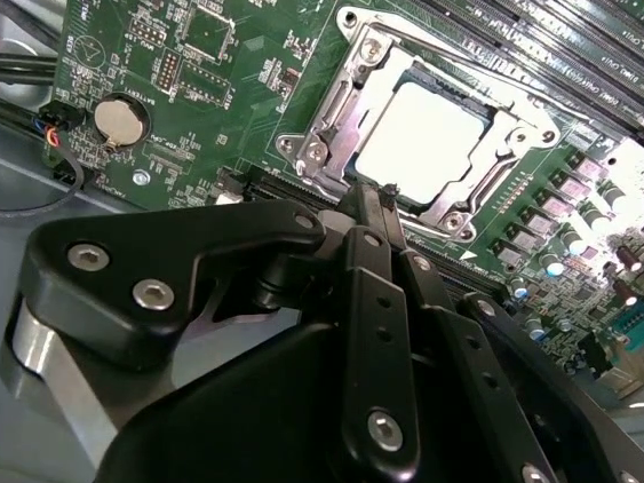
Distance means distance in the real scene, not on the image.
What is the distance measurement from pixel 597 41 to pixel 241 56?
0.436 ft

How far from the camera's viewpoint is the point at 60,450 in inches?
5.05

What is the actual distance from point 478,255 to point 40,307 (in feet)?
0.63

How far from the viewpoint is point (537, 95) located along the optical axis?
0.575 feet

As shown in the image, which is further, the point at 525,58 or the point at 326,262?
the point at 525,58

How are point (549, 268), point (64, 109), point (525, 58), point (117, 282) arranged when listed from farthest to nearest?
point (549, 268)
point (64, 109)
point (525, 58)
point (117, 282)

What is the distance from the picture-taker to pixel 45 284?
67 millimetres

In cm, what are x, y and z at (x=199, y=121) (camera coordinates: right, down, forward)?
(-5.2, -5.1, 19.2)

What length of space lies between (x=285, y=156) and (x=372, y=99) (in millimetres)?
46

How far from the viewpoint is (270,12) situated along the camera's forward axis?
166mm

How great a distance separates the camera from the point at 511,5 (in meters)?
0.16

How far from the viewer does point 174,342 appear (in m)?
0.07

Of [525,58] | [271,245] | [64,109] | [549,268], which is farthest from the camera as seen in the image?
[549,268]

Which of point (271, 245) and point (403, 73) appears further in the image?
point (403, 73)

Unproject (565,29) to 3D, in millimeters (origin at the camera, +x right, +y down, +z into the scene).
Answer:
(88, -77, 160)

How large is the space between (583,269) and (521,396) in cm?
15.0

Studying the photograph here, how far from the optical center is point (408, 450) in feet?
0.20

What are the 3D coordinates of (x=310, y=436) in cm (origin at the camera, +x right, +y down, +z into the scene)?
(-0.2, 2.8, 6.6)

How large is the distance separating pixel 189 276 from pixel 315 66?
12.3cm

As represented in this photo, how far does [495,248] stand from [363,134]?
0.09m

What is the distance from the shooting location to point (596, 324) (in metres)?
0.24

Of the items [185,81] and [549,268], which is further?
[549,268]

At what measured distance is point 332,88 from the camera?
176mm
